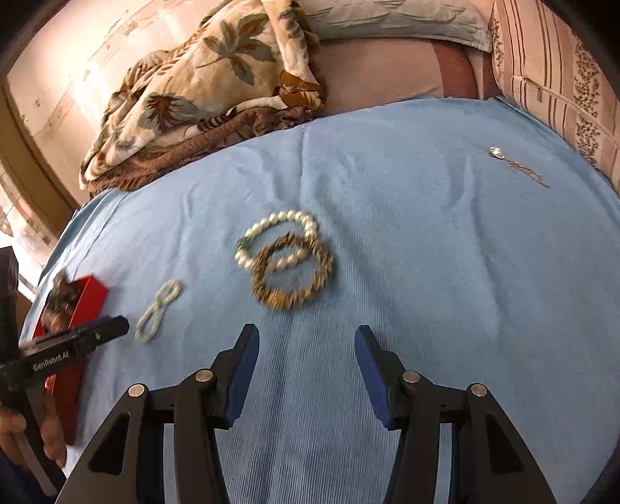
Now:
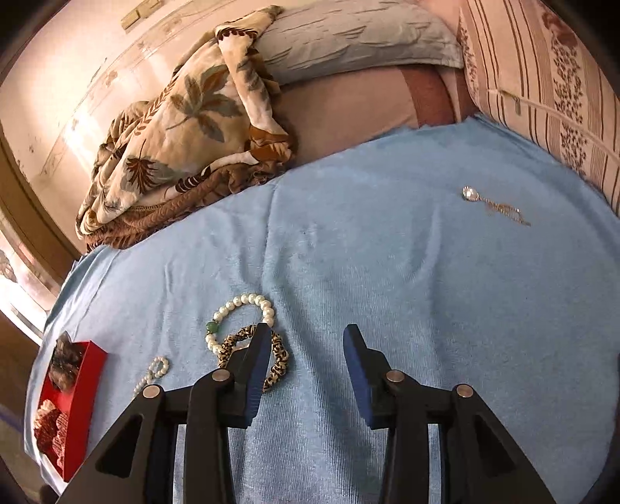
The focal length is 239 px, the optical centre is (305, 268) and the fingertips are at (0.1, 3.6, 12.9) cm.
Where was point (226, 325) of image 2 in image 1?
[259, 242]
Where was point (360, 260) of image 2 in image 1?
[402, 187]
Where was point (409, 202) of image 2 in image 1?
[442, 150]
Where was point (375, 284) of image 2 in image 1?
[419, 206]
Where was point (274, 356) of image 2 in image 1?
[318, 262]
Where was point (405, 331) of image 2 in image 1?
[453, 245]
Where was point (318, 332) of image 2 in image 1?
[364, 242]
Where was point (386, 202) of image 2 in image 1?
[421, 148]
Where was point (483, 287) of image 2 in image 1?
[516, 222]
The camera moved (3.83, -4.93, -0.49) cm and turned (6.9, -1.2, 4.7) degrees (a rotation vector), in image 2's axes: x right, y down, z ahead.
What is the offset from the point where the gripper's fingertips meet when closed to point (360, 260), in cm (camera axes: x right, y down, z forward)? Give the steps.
Match in image 1: (402, 187)
Lens distortion: too large to triangulate
Estimated depth ≈ 20.3 cm
Right of the camera = (x - centre x) * depth / focal length = (360 - 305) * 20.3 / 239 = 4.7 cm
Down from the camera = (y - centre y) * depth / focal length = (260 - 268) * 20.3 / 239 = -0.7 cm
From the fingertips = (right, down, depth) - fingertips = (4.7, -0.7, 20.3) - (0.1, 3.6, 12.9) = (4.6, -4.3, 7.4) cm
Between the fingers? no
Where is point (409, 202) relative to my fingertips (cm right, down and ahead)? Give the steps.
Match in image 1: (442, 150)
Lens distortion: too large to triangulate
Estimated depth ≈ 22.9 cm
Right of the camera ≈ 11.0 cm
Down from the camera ≈ -7.0 cm
From the fingertips = (right, down, depth) - fingertips = (11.0, -7.0, 22.9) - (0.1, 3.6, 12.9) = (10.9, -10.6, 10.0) cm
Between the fingers? no
